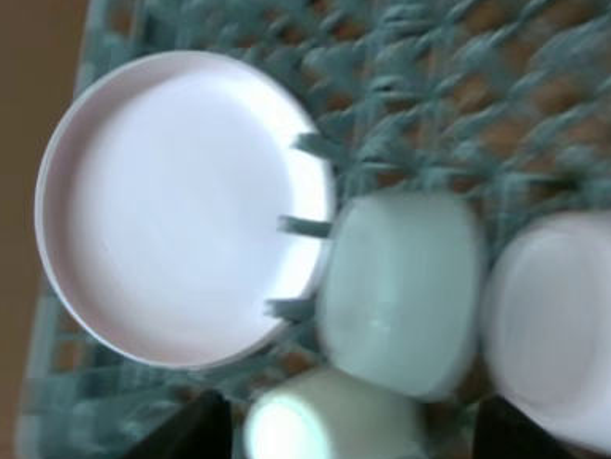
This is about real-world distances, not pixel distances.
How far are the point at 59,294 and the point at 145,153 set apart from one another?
0.09 m

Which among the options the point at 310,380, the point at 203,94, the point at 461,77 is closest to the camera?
the point at 310,380

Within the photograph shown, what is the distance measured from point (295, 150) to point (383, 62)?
107 millimetres

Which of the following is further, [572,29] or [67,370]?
[67,370]

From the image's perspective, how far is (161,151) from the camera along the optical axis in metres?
0.32

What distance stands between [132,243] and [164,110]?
80 mm

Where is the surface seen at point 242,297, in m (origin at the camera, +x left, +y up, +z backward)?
(0.040, -0.044, -0.340)

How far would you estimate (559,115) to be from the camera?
0.31 metres

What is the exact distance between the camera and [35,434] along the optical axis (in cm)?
41.9

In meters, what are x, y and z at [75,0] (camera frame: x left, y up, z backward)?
(0.226, 0.227, -0.532)

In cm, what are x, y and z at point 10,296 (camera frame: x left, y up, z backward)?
(27.6, -6.3, -51.0)

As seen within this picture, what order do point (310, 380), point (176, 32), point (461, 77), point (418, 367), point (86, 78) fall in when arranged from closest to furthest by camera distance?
point (418, 367) < point (310, 380) < point (461, 77) < point (86, 78) < point (176, 32)

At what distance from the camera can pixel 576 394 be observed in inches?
7.75

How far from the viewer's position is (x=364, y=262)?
25.8 centimetres

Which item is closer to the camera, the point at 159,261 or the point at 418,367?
the point at 418,367

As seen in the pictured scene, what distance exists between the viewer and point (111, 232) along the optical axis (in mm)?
302

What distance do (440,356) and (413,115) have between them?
7.20 inches

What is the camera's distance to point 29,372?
1.374ft

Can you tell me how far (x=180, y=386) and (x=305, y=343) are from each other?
136 mm

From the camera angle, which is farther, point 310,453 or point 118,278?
point 118,278

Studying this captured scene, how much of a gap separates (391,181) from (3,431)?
0.45m

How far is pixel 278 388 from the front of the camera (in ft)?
0.93

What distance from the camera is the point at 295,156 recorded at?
0.34 m
